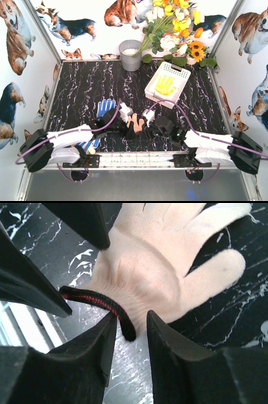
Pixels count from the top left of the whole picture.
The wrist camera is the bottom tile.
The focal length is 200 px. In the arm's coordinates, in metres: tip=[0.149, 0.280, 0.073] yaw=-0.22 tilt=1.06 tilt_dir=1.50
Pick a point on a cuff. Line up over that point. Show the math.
Cuff: pixel (99, 303)
Going straight down, the gripper lands at: (132, 315)
Offset right in the picture ≈ -0.018 m
Offset up in the picture ≈ 0.007 m
Picture right, in the arm's axes = (cos(yaw), sin(yaw)) = (cos(-0.22), sin(-0.22)) = (0.976, -0.218)
Picture up, in the arm's axes = (-sin(yaw), cos(yaw)) = (0.218, 0.976)
Move = offset right · picture right + offset up · picture up = -0.018 · (0.976, -0.218) + 0.007 · (0.218, 0.976) = (-0.016, 0.011) m
Target = tip + move = (0.149, 0.280) + (-0.016, 0.011) = (0.133, 0.291) m
Length of the move = √((-0.016)² + 0.011²) = 0.019 m
Already lined up (within 0.02 m)? 0.019 < 0.02, so yes
